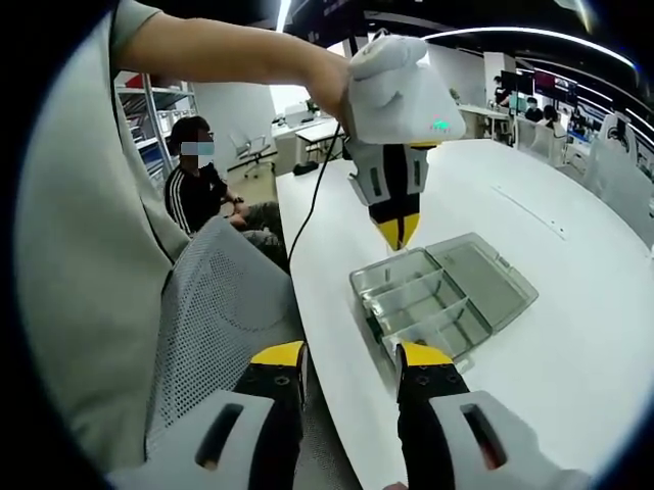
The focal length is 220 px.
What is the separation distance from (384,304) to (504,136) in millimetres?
4664

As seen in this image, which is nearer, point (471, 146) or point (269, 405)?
point (269, 405)

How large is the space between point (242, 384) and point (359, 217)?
42.8cm

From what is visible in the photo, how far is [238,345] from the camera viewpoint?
211mm

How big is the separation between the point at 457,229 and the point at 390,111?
0.352m

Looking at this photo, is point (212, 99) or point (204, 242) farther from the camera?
point (212, 99)

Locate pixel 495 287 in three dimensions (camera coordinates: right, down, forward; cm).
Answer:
(22.0, 5.7, 25.2)

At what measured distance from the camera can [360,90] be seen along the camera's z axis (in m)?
0.100

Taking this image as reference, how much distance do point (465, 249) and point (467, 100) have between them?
18.801 ft

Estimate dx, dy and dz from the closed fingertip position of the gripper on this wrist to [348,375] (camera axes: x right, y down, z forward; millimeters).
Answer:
(-4, 94, 94)

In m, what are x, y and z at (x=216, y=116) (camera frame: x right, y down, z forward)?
(-2.343, -2.426, 2.924)

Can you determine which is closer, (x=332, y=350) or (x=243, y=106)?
(x=332, y=350)

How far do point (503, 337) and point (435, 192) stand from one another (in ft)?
1.316

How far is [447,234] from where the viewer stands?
382 millimetres

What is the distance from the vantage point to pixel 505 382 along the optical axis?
0.537ft

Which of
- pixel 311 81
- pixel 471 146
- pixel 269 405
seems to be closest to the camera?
pixel 269 405

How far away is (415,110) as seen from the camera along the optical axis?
3.88 inches

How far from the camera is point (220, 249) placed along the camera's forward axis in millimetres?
251

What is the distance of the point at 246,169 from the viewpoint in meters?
3.840

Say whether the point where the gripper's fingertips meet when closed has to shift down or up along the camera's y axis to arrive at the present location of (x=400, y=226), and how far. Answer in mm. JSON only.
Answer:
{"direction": "up", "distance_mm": 78}

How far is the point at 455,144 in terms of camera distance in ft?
2.793

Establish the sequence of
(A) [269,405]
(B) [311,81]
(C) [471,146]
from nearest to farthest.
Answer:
(A) [269,405]
(B) [311,81]
(C) [471,146]

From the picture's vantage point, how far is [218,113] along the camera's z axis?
2.915 m

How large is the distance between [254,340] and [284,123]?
11.076 ft

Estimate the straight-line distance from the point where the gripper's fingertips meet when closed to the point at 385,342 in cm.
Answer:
9.1

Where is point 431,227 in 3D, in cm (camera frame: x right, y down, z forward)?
(17.8, -4.2, 40.6)

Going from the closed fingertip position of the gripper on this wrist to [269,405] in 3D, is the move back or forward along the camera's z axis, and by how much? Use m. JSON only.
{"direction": "back", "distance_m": 0.073}
